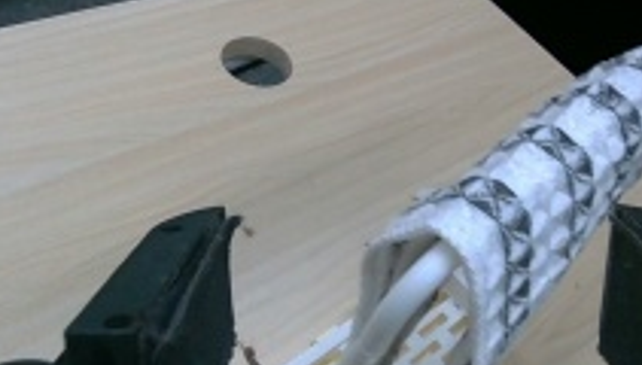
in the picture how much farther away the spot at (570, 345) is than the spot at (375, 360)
216 mm

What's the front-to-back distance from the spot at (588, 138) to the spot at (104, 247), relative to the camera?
162 mm

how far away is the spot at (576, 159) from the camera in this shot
176 mm

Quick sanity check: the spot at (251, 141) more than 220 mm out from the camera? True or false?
True

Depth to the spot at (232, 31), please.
473 mm

